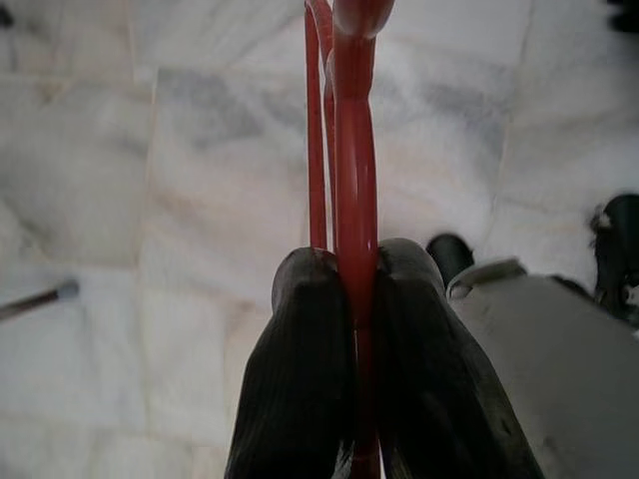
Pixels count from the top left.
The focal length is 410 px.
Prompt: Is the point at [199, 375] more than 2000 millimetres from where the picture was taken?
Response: no

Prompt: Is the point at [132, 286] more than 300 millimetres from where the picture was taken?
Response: yes

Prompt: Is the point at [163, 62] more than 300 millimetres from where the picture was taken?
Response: yes

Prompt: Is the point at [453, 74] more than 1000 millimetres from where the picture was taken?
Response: no

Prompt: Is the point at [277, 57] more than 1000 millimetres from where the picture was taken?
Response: no

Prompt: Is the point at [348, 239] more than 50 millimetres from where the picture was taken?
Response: yes

